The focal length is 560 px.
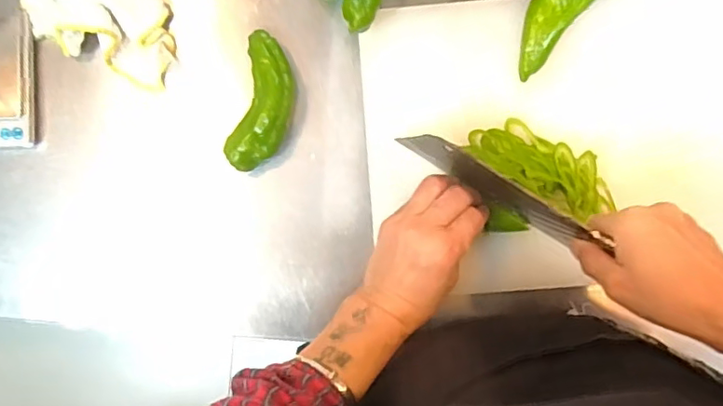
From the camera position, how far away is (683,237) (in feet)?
1.261

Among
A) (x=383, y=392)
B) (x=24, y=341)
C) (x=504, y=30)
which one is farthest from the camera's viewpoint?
(x=24, y=341)

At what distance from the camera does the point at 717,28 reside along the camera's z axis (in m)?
0.512

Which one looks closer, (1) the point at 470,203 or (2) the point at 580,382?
(2) the point at 580,382

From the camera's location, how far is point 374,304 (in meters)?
0.444

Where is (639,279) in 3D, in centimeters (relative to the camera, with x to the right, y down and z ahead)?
(18.3, 5.0, 38.0)

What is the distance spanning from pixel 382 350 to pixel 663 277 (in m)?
0.195

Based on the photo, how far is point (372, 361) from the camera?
1.357 ft

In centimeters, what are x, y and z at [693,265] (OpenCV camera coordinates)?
(21.0, 4.0, 36.8)

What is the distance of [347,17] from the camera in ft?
1.599

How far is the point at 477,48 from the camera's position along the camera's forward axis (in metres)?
0.516

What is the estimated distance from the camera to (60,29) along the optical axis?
0.495 metres

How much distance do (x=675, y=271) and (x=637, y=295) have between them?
0.029m

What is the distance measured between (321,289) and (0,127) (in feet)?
1.108

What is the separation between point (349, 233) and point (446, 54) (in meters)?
0.187

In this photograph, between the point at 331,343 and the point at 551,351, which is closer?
the point at 551,351

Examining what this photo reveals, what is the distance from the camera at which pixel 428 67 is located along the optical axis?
1.709 ft

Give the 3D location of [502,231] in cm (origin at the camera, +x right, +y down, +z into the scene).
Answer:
(12.4, 2.5, 50.6)

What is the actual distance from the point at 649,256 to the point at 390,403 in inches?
7.79

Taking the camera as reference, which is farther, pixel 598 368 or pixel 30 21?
pixel 30 21

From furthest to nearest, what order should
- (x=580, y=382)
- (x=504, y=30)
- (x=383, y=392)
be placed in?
(x=504, y=30), (x=383, y=392), (x=580, y=382)

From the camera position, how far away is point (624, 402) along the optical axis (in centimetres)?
26.9

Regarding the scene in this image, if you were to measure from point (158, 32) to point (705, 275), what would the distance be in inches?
18.99
